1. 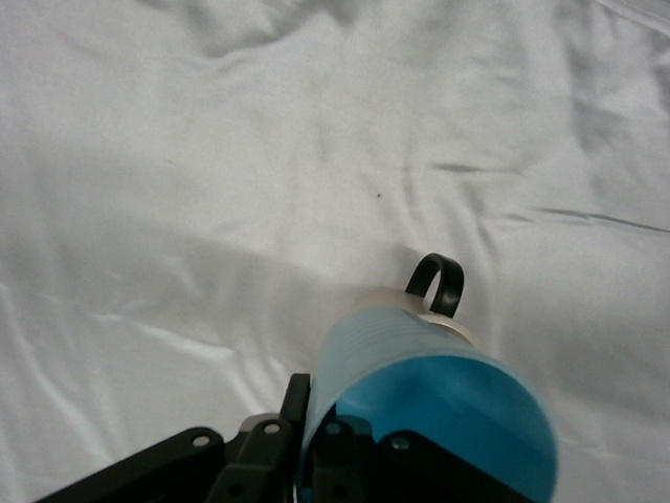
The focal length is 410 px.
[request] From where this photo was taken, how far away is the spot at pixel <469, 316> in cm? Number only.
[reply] 33
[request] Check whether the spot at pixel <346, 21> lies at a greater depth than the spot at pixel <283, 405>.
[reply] Yep
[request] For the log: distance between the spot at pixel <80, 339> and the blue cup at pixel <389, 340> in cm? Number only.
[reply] 28
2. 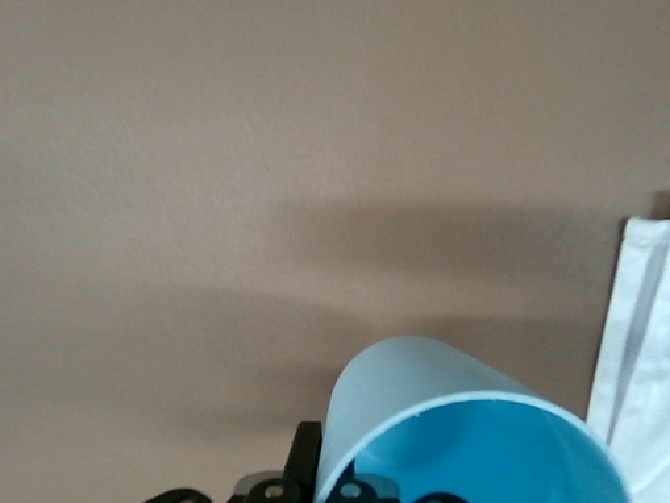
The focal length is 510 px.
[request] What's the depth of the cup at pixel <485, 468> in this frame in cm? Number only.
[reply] 19
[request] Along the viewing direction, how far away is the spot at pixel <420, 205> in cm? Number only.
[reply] 23
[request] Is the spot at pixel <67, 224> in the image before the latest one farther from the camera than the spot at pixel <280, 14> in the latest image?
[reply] Yep
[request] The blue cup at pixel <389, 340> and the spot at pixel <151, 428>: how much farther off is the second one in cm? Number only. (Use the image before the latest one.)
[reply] 18
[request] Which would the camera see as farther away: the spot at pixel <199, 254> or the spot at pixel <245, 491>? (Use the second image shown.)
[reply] spot at pixel <199, 254>
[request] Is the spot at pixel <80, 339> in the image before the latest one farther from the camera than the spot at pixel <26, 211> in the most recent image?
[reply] Yep
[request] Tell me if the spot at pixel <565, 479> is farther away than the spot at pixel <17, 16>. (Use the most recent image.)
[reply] Nope
